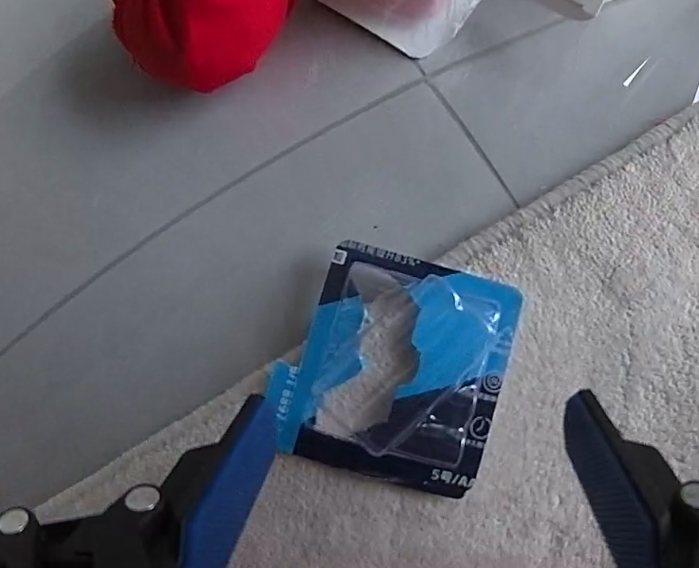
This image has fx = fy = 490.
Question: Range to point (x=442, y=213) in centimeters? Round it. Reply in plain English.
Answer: Roughly 18 centimeters from the viewpoint.

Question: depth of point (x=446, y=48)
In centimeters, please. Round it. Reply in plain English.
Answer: Estimated at 19 centimeters.

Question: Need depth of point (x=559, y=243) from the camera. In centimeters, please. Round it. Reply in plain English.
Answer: The depth is 17 centimeters.

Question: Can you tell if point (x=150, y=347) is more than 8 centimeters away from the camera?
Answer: yep

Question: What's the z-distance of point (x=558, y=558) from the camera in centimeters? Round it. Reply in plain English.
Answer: I'd say 15 centimeters.

